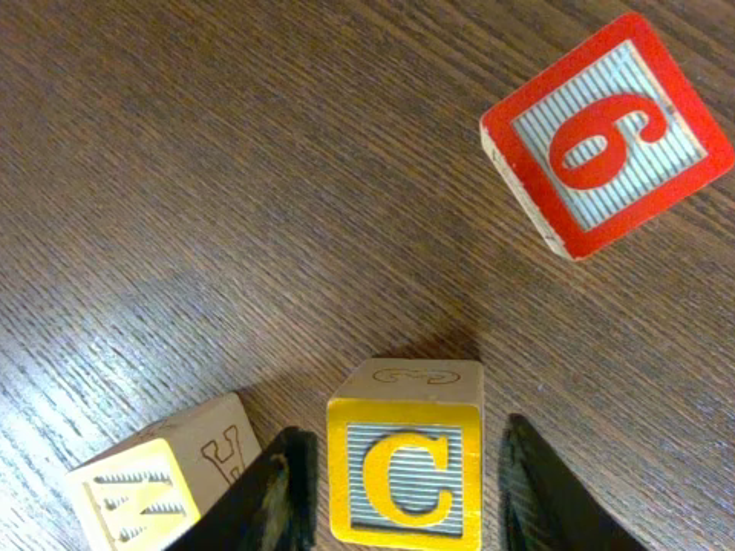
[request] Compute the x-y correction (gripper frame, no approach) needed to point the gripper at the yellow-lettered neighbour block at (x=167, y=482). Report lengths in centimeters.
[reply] left 4.7 cm / down 1.4 cm
